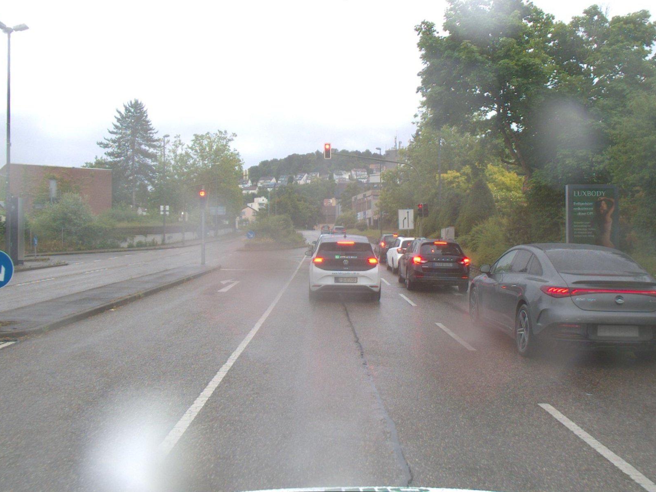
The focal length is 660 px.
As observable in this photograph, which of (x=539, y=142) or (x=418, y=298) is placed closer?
(x=418, y=298)

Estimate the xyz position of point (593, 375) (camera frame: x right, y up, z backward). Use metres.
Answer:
(3.16, -1.47, -7.81)

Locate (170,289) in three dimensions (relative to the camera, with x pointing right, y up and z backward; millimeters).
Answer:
(-4421, -1161, -18737)

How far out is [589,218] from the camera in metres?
17.9

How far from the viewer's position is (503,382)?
722cm

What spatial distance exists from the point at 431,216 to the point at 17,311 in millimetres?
37764

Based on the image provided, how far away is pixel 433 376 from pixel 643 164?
9.83 m

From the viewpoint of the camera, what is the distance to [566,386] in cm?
716

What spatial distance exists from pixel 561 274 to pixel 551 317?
57 cm

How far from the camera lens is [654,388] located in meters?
7.07

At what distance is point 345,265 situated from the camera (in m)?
15.5

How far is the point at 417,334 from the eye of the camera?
1069 centimetres

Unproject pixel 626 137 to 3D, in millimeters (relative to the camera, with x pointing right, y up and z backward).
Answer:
(6791, 2340, -14905)

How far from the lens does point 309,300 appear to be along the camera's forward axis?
627 inches

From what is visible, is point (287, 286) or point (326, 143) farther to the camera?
point (326, 143)

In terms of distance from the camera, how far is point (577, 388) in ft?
26.3

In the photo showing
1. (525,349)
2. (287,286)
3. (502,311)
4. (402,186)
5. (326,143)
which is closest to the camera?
(525,349)

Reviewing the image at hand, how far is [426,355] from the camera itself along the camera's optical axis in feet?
28.4

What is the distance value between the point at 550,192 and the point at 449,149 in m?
46.3

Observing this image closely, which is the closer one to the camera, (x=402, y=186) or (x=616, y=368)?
(x=616, y=368)

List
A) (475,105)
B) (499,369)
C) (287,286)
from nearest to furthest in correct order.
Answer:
(499,369), (287,286), (475,105)

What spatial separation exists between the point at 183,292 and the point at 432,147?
51.0 metres

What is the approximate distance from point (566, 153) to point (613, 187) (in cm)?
252
